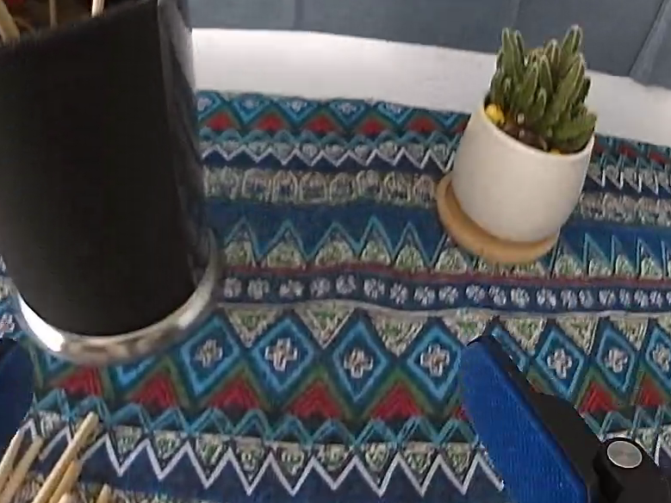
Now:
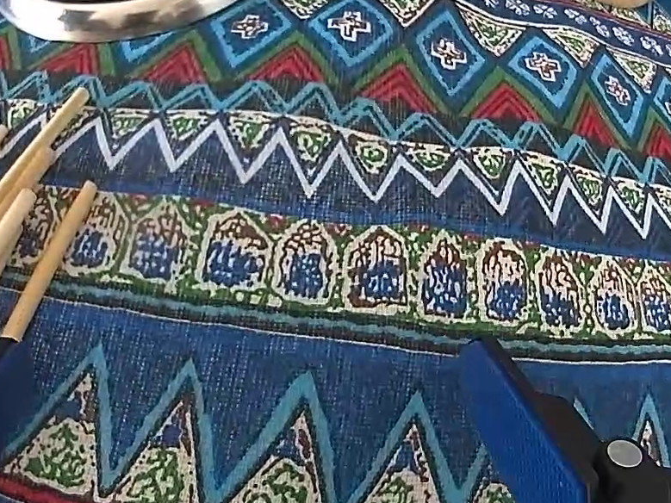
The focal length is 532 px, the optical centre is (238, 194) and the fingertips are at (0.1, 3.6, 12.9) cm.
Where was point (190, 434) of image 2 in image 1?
out of view
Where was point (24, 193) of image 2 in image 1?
[67, 494]
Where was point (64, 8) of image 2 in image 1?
[67, 336]
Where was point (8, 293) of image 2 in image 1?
out of view
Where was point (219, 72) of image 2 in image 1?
[187, 398]
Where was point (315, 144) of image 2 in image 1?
[253, 457]
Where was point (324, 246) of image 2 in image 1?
out of view
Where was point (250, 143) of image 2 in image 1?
[210, 460]
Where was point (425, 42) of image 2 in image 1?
[340, 357]
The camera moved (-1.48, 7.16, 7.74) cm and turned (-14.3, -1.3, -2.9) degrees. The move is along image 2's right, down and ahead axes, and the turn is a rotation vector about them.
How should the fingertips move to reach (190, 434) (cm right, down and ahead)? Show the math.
Match in image 1: out of view, so can't triangulate
Depth by eye: about 10.8 cm
Right of the camera: about -1.1 cm
Down from the camera: about 5.3 cm
Offset = (right, down, depth) - fingertips = (-1.1, 5.3, 10.8) - (0.1, 3.6, 12.9) = (-1.2, 1.7, -2.1) cm
Would closing now pinch that exact spot? maybe
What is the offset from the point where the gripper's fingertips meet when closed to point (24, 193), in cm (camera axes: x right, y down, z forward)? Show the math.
Match in image 1: (67, 494)
Lens distortion: too large to triangulate
Depth by eye: about 13.9 cm
Right of the camera: about -5.9 cm
Down from the camera: about 0.0 cm
Offset = (right, down, depth) - fingertips = (-5.9, 0.0, 13.9) - (0.1, 3.6, 12.9) = (-6.0, -3.6, 1.0) cm
Would closing now pinch that exact spot? no
